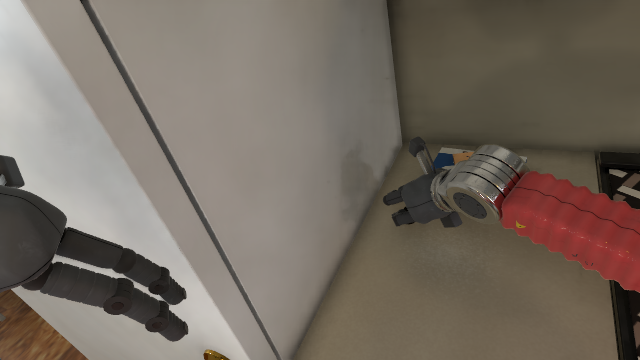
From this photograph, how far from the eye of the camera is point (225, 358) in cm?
50.8

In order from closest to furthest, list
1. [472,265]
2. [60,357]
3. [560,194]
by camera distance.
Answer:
[560,194], [472,265], [60,357]

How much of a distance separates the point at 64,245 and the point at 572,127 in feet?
2.854

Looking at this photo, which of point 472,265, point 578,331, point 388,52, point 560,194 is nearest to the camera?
point 560,194

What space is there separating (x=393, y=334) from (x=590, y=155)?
0.568m

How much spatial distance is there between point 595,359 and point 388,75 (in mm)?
605

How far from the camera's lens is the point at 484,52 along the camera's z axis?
751 mm

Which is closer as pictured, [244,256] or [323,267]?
[244,256]

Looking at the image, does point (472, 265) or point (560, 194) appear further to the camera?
point (472, 265)

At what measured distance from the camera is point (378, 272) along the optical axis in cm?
65.5

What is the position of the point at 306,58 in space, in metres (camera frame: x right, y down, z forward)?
(-0.019, -0.167, 0.519)

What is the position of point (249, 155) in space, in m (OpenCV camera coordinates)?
(-0.081, -0.028, 0.431)

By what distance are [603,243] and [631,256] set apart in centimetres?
2.2

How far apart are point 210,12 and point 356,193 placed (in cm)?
44.6

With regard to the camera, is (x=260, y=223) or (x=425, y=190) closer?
(x=260, y=223)

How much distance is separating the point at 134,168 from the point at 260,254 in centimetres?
20.6

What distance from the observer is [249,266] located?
1.480 ft

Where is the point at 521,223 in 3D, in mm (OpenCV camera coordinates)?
(215, 47, 403)

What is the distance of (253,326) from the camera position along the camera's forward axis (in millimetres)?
474

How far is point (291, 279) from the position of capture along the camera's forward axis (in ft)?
1.774

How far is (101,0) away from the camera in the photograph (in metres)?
0.269

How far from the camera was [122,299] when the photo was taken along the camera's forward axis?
0.821 feet

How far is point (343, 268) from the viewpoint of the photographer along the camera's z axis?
68.0 centimetres
